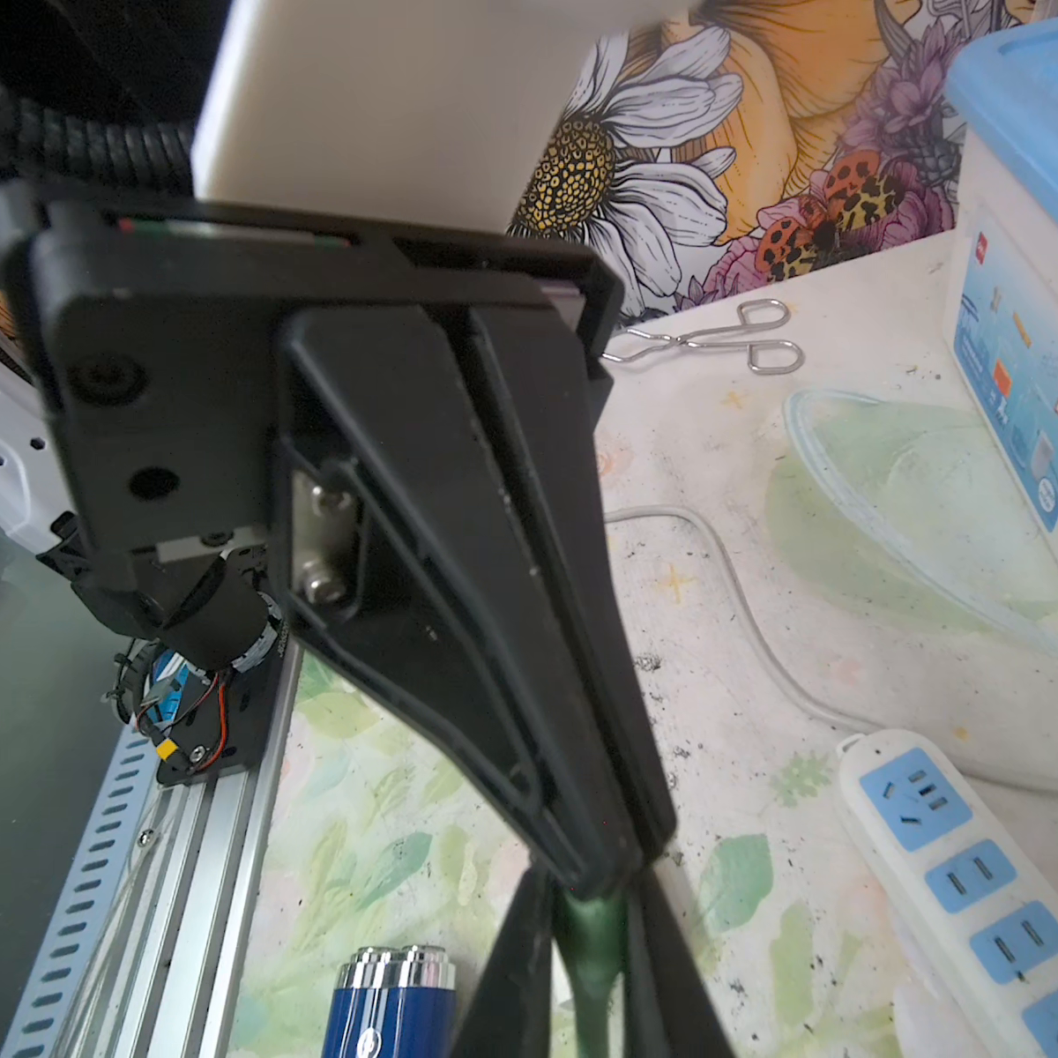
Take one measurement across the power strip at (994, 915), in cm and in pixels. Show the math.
Actual size: about 5.5 cm
Edge pixels: (934, 963), (1043, 877)
Size in pixels = sqrt((1043 - 934)^2 + (963 - 877)^2) = 139 px
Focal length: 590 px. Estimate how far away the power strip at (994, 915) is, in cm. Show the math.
Depth = focal length * actual size / size in pixels = 590 * 5.5 / 139 = 23.3 cm
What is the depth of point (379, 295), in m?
0.096
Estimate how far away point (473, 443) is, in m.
0.095
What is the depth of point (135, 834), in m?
0.380
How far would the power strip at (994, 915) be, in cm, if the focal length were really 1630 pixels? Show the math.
Depth = focal length * actual size / size in pixels = 1630 * 5.5 / 139 = 64.5 cm
